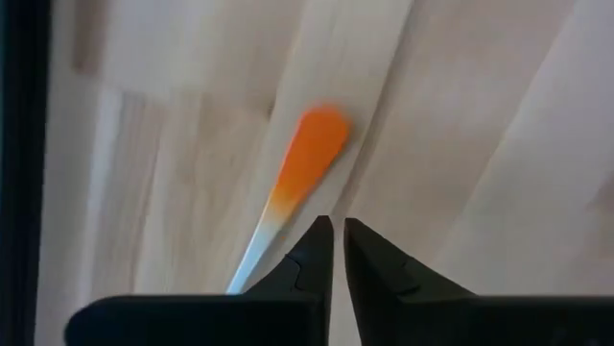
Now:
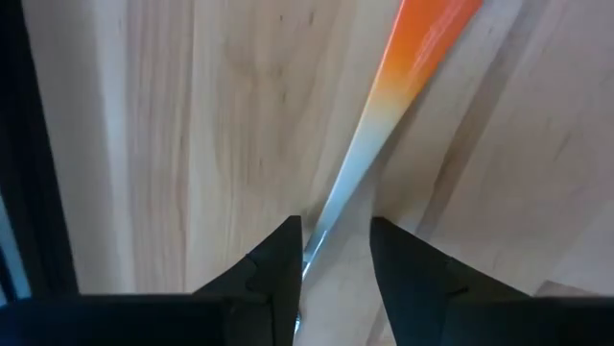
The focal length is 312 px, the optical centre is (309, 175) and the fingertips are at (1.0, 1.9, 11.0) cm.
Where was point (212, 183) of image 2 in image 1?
[159, 254]
